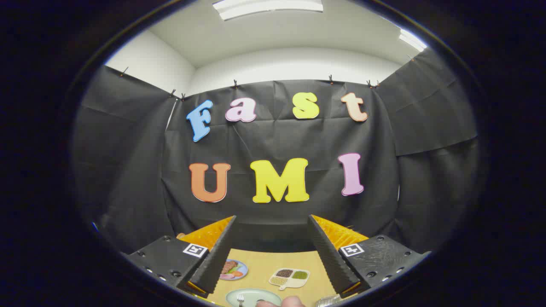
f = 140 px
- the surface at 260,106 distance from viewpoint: 94 centimetres
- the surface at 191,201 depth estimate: 78 centimetres
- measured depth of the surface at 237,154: 87 centimetres
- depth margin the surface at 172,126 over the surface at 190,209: 12 centimetres
